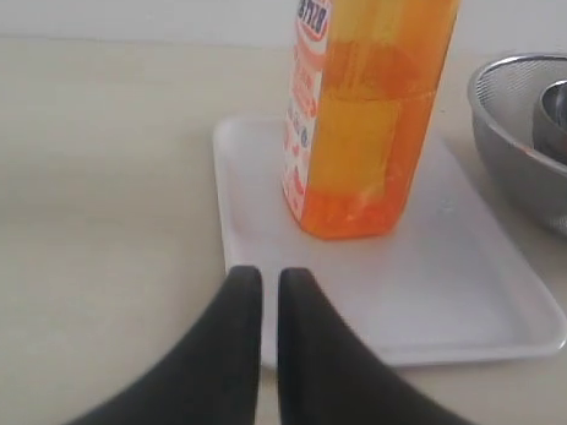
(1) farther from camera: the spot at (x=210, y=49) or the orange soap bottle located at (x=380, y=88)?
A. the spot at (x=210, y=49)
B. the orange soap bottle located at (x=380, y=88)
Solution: A.
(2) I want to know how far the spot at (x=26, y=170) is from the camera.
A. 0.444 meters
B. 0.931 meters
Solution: A.
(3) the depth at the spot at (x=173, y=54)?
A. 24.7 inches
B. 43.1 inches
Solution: A.
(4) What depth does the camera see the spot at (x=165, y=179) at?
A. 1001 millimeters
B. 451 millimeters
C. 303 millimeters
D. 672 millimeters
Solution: B.
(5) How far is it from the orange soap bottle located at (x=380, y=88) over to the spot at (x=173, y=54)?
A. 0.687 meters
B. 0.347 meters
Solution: B.
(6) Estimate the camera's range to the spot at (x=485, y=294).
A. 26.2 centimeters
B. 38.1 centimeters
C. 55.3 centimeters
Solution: B.
